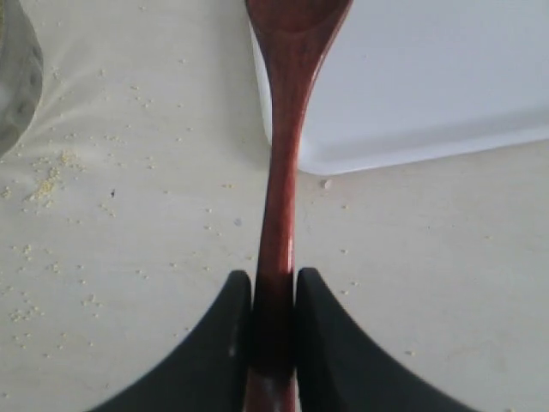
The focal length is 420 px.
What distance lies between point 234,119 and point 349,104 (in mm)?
67

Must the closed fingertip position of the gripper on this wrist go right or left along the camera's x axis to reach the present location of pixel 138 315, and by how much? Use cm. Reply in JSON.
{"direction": "left", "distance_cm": 7.0}

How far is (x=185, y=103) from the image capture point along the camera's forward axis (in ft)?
0.838

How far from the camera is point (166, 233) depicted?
0.771ft

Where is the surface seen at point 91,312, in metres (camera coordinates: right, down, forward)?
(-0.097, 0.066, 0.229)

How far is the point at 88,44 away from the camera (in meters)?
0.276

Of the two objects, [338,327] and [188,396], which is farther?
[338,327]

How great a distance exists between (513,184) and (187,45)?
203mm

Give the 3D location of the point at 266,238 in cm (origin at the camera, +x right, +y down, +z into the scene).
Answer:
(-0.2, 1.2, 10.6)

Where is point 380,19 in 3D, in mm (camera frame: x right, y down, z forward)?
(64, -100, 252)

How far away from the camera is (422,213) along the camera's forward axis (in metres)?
0.219

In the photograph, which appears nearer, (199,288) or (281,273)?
(281,273)

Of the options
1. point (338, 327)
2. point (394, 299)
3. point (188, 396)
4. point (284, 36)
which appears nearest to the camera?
point (188, 396)

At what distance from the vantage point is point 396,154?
226 mm

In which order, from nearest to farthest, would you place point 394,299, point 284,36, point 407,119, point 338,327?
point 338,327 → point 284,36 → point 394,299 → point 407,119

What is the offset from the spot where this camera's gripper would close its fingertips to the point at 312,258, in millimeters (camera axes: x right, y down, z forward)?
(22, 5, 100)

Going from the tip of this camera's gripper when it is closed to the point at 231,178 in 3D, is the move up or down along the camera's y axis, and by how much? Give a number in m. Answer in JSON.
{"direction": "up", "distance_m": 0.037}

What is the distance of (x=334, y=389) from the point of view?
6.5 centimetres

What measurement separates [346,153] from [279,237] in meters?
0.135

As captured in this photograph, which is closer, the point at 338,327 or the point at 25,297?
the point at 338,327

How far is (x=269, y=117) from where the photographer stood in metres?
0.244

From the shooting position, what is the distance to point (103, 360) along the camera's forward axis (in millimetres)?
221

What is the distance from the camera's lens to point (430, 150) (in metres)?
0.224

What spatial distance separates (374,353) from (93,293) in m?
0.195

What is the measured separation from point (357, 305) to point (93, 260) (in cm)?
14.5

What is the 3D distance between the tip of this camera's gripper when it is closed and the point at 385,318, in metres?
0.109
